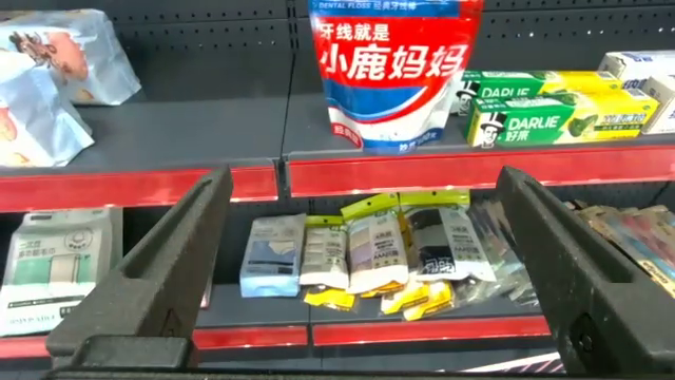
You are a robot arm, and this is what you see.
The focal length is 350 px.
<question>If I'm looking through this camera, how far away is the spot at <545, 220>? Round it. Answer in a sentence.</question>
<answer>The spot at <545, 220> has a depth from the camera of 4 inches.</answer>
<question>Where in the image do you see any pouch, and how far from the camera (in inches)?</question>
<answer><396, 69>, 12 inches</answer>
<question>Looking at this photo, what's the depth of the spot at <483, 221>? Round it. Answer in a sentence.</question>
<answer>The camera's distance to the spot at <483, 221> comes out to 31 inches.</answer>
